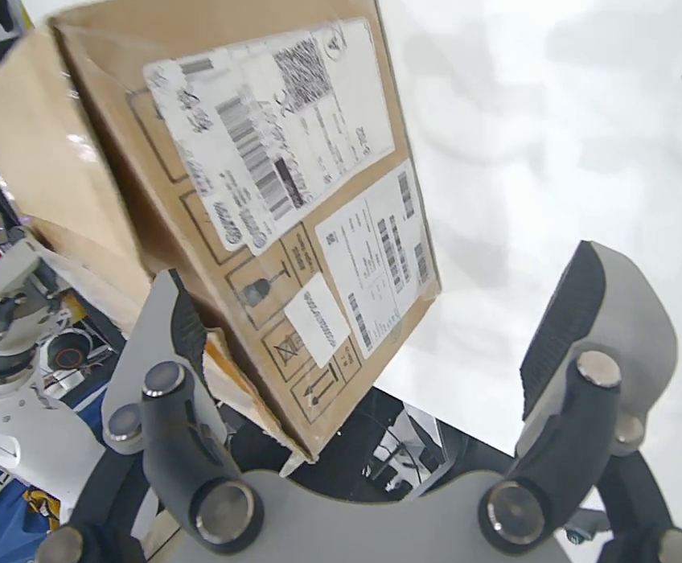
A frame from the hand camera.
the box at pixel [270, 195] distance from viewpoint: 7.0 in.
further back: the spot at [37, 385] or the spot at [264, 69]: The spot at [37, 385].
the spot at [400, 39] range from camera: 7.9 in.
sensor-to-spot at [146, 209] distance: 5.8 in.
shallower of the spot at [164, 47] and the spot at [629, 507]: The spot at [629, 507].
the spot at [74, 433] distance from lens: 19.9 in.
